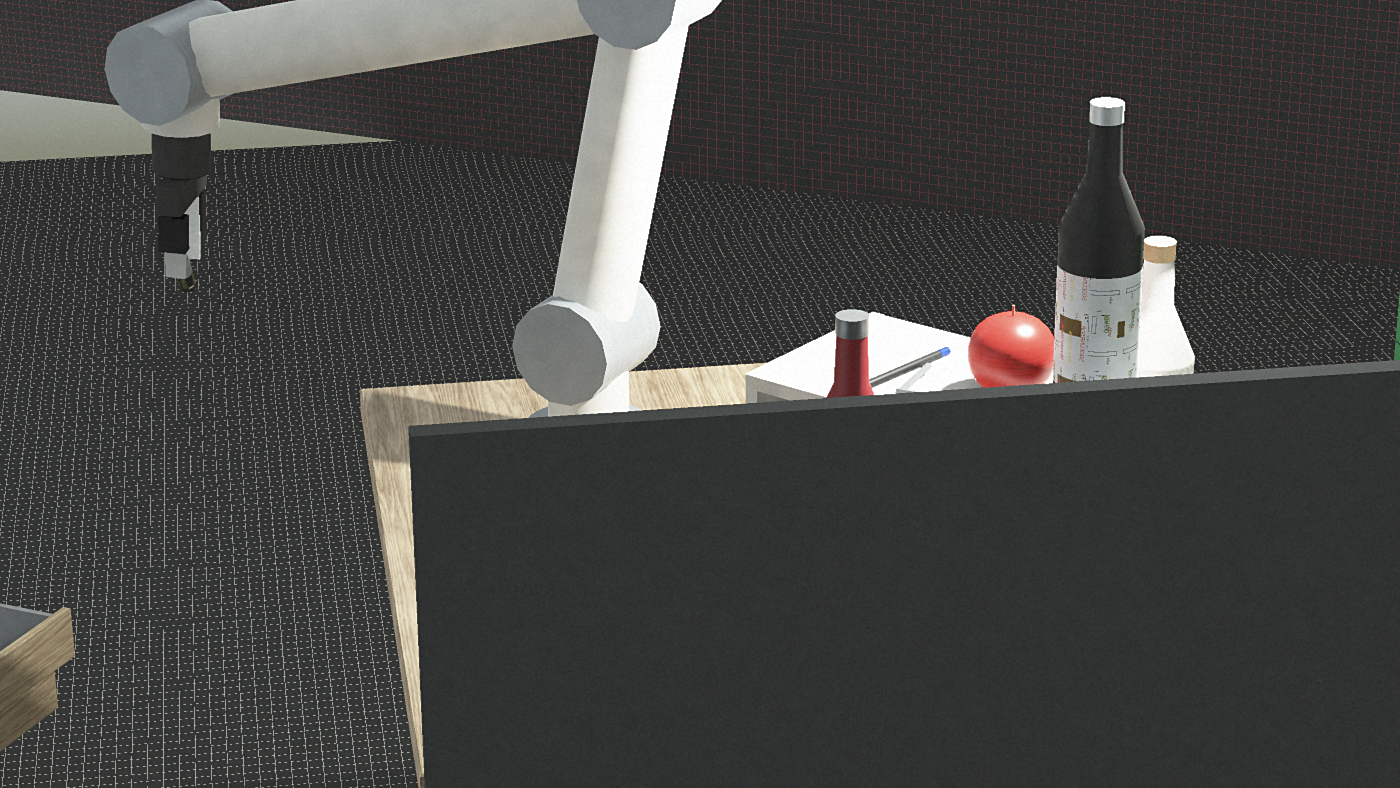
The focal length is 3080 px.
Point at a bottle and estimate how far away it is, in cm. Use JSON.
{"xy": [1099, 263], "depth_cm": 271.9}
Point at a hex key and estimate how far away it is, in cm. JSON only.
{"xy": [914, 380], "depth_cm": 289.4}
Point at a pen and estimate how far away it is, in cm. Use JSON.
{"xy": [909, 366], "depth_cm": 292.1}
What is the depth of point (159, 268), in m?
6.482
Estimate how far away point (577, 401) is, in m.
3.099
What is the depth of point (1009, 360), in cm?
282.3
